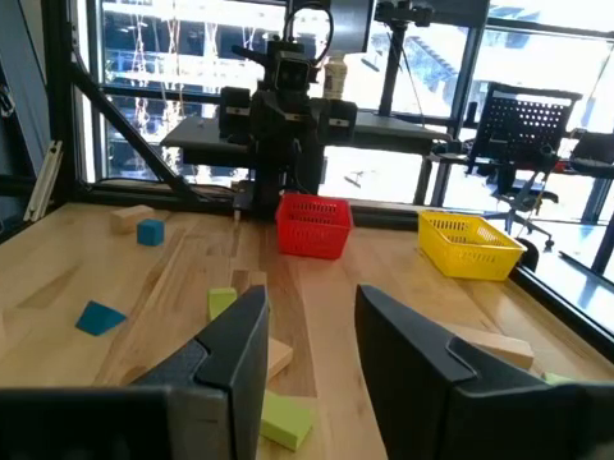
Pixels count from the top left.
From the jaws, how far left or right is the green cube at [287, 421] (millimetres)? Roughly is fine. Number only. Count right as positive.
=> -3
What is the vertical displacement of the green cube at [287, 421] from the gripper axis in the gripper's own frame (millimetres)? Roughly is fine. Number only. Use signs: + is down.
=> 178
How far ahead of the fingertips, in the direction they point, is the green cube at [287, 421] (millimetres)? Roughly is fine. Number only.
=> 136
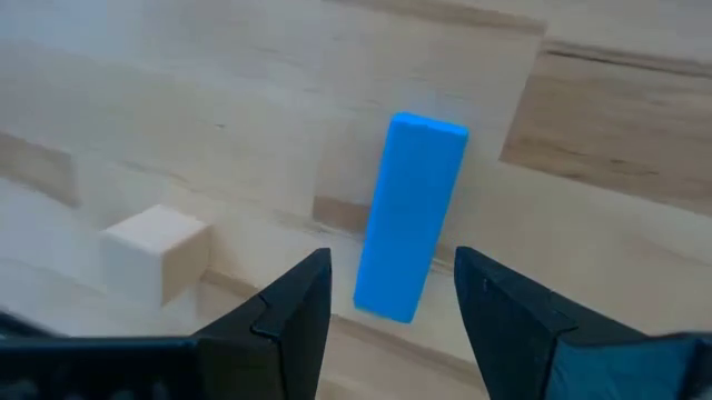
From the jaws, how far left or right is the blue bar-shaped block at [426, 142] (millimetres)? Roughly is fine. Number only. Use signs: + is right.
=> 10
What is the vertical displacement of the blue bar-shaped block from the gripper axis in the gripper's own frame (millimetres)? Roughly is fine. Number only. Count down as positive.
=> -33
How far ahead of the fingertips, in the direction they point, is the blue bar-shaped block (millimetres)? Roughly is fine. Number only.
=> 17
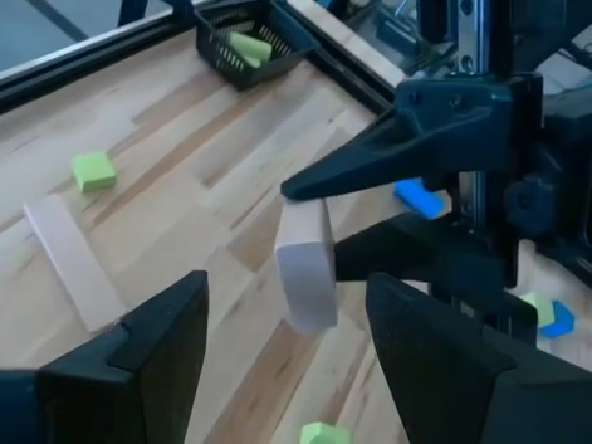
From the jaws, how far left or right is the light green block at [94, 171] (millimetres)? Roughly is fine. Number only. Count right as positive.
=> -160
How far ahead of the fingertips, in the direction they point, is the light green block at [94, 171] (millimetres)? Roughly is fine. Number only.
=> 266
